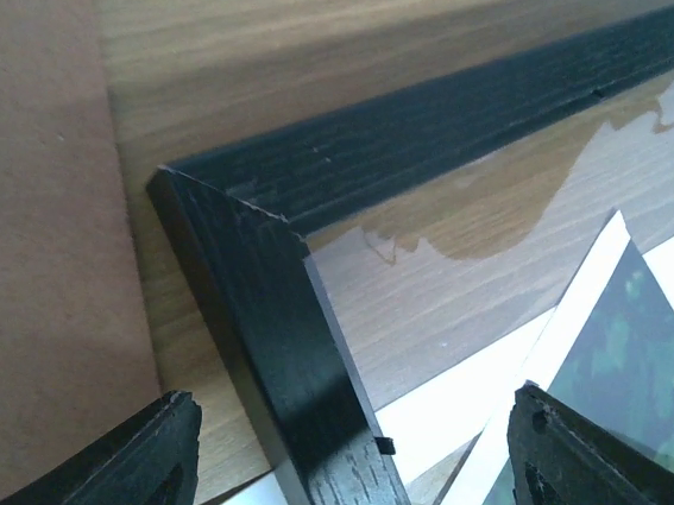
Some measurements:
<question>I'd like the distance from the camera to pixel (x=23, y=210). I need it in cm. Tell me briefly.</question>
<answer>The camera is separated from pixel (x=23, y=210) by 9.2 cm.</answer>
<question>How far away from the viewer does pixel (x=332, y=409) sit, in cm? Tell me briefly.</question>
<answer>Pixel (x=332, y=409) lies at roughly 9.5 cm from the camera.</answer>
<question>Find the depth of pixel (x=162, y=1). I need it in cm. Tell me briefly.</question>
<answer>Looking through the camera, pixel (x=162, y=1) is about 10.6 cm away.</answer>
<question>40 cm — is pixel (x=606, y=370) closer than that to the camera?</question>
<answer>yes</answer>
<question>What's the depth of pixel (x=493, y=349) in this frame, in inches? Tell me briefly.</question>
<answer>In this image, the depth of pixel (x=493, y=349) is roughly 6.0 in.</answer>
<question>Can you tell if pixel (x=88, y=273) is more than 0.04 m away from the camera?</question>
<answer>yes</answer>
